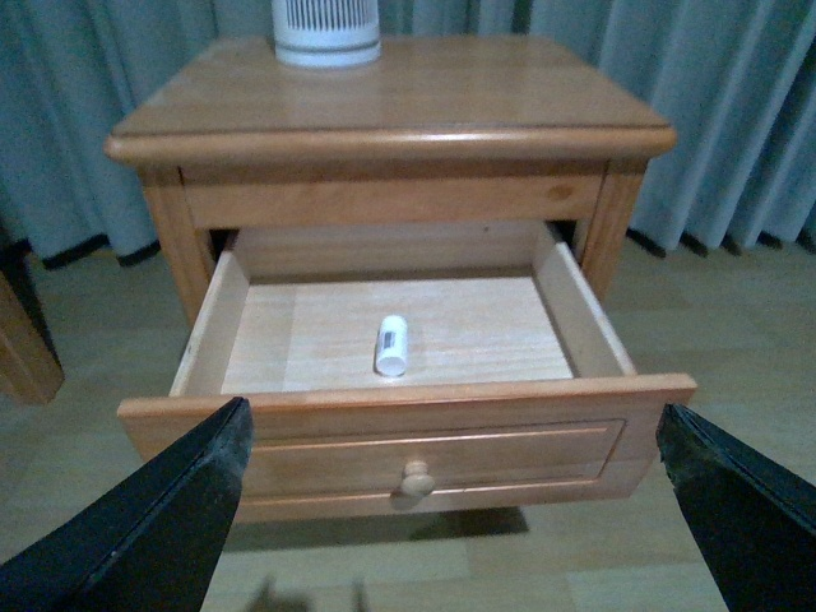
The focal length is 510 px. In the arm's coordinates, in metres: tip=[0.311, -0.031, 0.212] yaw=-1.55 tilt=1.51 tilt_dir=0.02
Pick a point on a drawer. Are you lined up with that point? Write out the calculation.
Drawer: at (523, 404)
Going straight down, the gripper lands: below the image
Error right in the image ≈ 0.066 m
Error up in the image ≈ 0.162 m
Image right, in the arm's axes = (cos(yaw), sin(yaw)) = (cos(-1.55), sin(-1.55)) = (0.021, -1.000)
Image up, in the arm's axes = (-sin(yaw), cos(yaw)) = (1.000, 0.021)
Move = error right × image right + error up × image up = 0.066 × (0.021, -1.000) + 0.162 × (1.000, 0.021) = (0.163, -0.063) m
Target = tip + move = (0.311, -0.031) + (0.163, -0.063) = (0.474, -0.094) m
Distance to move = √(0.163² + (-0.063)²) = 0.175 m
Lined up (within 0.02 m)? 0.175 ≥ 0.02, so no
